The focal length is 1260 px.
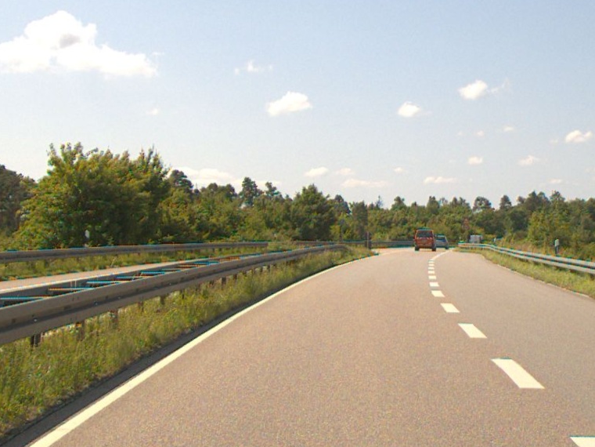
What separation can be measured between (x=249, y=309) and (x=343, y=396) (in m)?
13.1

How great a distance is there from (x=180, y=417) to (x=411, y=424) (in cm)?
192

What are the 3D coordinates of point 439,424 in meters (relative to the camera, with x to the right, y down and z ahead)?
(1.14, 1.54, 10.12)

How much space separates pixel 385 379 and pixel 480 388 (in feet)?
3.74

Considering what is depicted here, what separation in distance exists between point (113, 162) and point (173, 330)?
45.5 m

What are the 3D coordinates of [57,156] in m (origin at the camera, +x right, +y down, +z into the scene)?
(-11.46, -3.04, 61.48)

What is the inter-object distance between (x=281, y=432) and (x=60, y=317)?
359cm

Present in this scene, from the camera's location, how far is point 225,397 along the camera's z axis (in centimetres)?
1179

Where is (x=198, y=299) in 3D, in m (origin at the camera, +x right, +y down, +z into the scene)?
(-1.73, 1.28, 22.35)

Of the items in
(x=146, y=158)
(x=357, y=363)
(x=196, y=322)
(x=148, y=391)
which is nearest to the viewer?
(x=148, y=391)

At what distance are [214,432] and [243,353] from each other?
627 cm

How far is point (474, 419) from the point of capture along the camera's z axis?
10452 millimetres

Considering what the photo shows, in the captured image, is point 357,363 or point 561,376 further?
point 357,363

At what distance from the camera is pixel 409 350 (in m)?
16.5

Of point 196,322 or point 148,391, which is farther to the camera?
point 196,322

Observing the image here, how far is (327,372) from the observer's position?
45.5ft

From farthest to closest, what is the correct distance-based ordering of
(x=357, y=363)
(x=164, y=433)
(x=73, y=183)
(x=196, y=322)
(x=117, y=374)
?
(x=73, y=183) → (x=196, y=322) → (x=357, y=363) → (x=117, y=374) → (x=164, y=433)

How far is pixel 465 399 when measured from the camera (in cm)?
1168

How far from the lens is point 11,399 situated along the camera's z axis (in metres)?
9.99

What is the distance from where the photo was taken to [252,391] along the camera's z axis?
12.2 meters

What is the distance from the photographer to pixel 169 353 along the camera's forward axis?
624 inches

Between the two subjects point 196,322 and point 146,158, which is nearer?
point 196,322

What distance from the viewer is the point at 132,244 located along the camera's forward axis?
6190 centimetres
